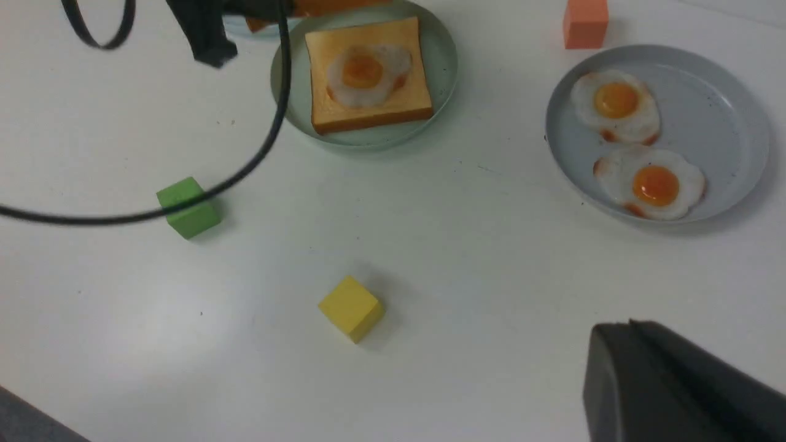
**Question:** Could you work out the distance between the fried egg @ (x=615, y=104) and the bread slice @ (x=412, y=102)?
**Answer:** 7.3 inches.

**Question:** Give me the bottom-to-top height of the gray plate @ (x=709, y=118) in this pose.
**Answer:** 0.7 inches.

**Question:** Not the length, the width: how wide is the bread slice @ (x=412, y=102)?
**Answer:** 4.3 inches.

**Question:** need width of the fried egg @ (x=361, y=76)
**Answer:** 3.1 inches.

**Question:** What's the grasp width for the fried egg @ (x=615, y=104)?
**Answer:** 3.0 inches.

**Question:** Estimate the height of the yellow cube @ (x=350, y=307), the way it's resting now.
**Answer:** 1.4 inches.

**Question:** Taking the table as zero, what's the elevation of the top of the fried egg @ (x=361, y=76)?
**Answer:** 1.1 inches.

